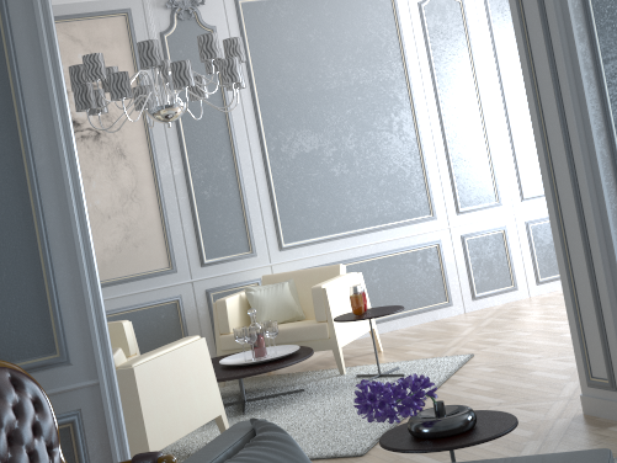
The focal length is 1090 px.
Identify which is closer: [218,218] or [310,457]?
[310,457]

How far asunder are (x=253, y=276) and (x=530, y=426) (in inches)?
131

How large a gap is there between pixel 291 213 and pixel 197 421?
2.94 meters

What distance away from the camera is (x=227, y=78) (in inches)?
231

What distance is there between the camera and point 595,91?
4438 mm

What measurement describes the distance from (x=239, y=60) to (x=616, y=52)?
2.29 metres

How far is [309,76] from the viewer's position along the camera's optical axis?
7.92 m

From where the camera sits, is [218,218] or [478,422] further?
[218,218]

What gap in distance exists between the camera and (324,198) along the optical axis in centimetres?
793

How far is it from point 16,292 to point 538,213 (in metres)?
5.78

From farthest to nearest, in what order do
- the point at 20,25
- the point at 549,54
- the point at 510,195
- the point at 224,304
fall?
the point at 510,195 → the point at 224,304 → the point at 549,54 → the point at 20,25

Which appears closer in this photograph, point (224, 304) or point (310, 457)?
point (310, 457)

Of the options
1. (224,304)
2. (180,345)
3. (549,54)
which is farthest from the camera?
(224,304)

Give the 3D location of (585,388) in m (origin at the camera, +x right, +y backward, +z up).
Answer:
(1.18, -4.72, -0.67)

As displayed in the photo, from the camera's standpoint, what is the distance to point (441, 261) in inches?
326

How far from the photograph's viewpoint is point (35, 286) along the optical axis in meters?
3.58

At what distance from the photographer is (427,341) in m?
7.36

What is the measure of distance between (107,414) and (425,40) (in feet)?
17.4

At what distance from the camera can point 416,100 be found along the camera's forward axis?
824 centimetres

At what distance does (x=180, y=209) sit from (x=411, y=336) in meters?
1.83

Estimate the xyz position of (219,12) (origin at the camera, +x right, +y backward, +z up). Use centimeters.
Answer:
(-63, -767, 155)

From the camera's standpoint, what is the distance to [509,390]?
17.9 ft

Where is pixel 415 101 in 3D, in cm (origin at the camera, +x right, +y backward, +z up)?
(81, -824, 99)
